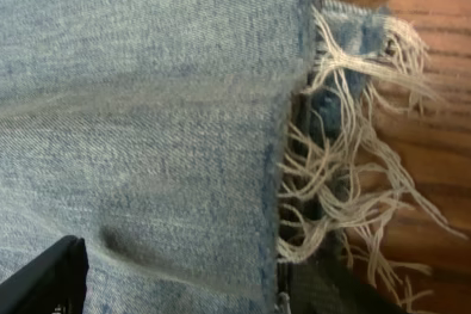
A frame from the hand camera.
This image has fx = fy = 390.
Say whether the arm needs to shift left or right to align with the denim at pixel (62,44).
left
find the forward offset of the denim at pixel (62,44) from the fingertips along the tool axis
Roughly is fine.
around 6 centimetres
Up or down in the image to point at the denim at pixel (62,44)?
up
